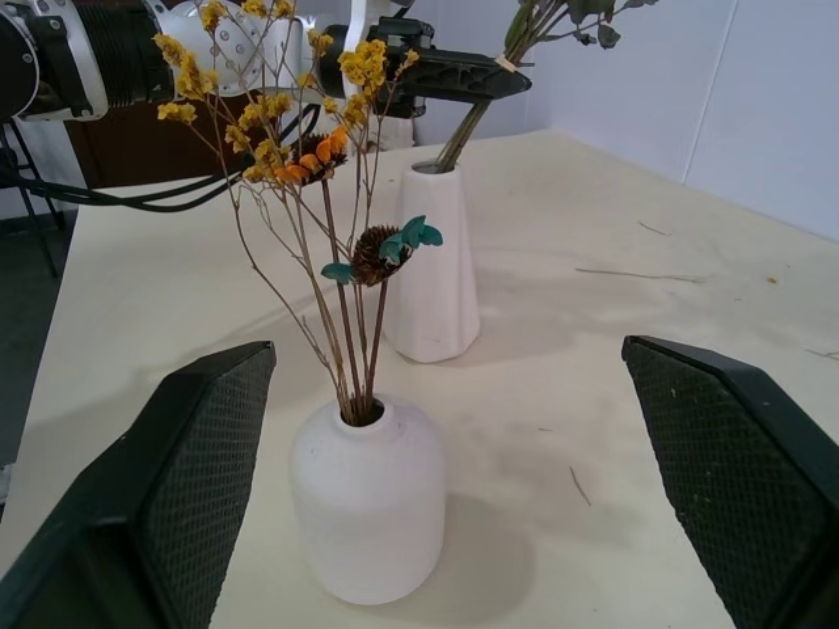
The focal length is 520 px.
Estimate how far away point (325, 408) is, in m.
0.23
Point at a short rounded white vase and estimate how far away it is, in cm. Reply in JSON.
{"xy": [369, 485], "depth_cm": 20.8}
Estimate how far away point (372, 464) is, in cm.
20.9
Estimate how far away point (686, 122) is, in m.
0.76
